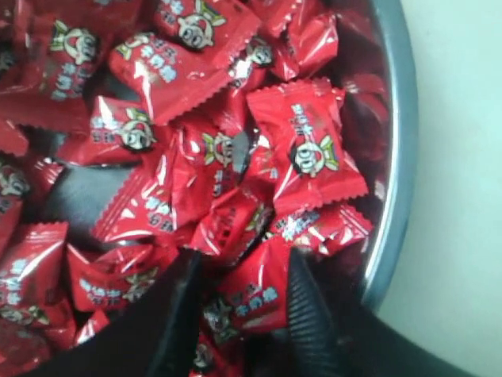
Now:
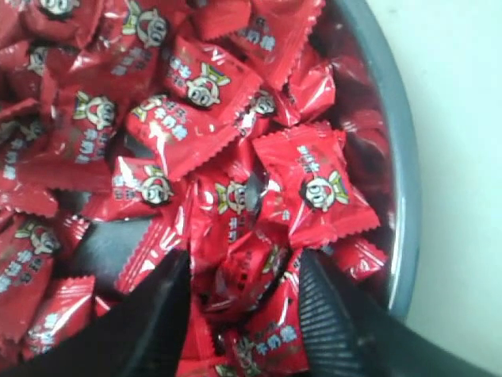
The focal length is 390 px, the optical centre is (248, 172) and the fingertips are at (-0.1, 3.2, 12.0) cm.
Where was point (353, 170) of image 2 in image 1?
[347, 133]
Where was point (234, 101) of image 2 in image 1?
[229, 45]
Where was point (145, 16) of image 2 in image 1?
out of view
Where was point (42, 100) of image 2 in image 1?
[16, 25]
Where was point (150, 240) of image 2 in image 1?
[130, 188]
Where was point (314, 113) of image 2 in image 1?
[314, 67]
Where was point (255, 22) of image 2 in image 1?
out of view
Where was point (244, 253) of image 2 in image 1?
[228, 209]
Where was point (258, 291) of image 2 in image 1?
[240, 249]
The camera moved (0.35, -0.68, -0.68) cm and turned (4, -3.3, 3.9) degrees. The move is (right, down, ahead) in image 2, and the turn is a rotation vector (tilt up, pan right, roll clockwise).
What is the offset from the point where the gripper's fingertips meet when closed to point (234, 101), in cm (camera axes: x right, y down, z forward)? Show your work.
Same point in image 1: (229, 45)
Lens distortion: small
Without the rotation = (229, 45) rotated by (-4, 3.3, -3.9) degrees = (244, 75)
Shift in y = 75 - 101 = -26 px
Pixels from centre = 75 - 172 = -97 px
Depth = (focal length * move down - pixels from centre * move ahead) / shift = (390 * (-0.68) - (-97) * (-0.68)) / (-26) = (-265.2 - 65.96) / (-26) = -331.16 / (-26) = 12.7 cm
Right of the camera = (x - centre x) * depth / focal length = (234 - 248) * 12.7 / 390 = -0.5 cm
Down from the camera = (y - centre y) * depth / focal length = (101 - 172) * 12.7 / 390 = -2.3 cm
From the fingertips = (right, down, depth) - fingertips = (-0.5, -2.3, 12.7) - (-0.1, 3.2, 12.0) = (-0.4, -5.5, 0.7) cm
Would closing now pinch that exact spot? no
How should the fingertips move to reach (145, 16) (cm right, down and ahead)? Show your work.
Same point in image 1: out of view, so can't triangulate
Estimated depth: about 12.3 cm
Right of the camera = (x - centre x) * depth / focal length = (145 - 248) * 12.3 / 390 = -3.2 cm
Down from the camera = (y - centre y) * depth / focal length = (16 - 172) * 12.3 / 390 = -4.9 cm
From the fingertips = (right, down, depth) - fingertips = (-3.2, -4.9, 12.3) - (-0.1, 3.2, 12.0) = (-3.1, -8.1, 0.3) cm
Would closing now pinch that exact spot? no
